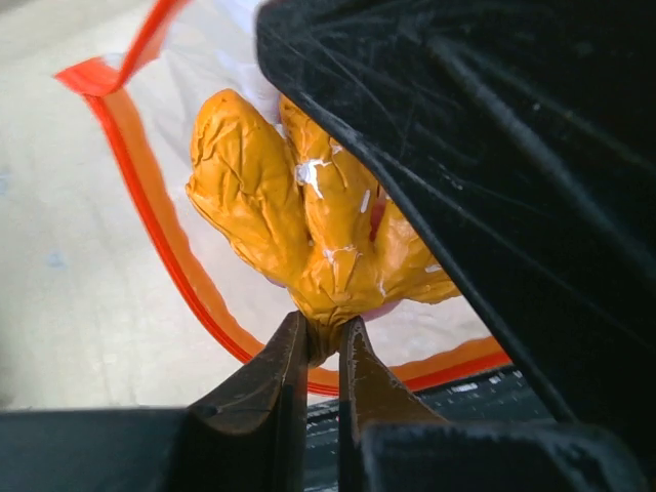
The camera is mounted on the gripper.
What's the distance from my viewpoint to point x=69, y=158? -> 339 mm
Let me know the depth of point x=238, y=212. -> 119 mm
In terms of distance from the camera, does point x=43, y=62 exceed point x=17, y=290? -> nope
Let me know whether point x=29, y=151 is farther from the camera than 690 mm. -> nope
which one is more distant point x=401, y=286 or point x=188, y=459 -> point x=401, y=286
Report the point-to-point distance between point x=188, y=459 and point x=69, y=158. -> 366 mm
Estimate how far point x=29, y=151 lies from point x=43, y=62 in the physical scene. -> 66 mm
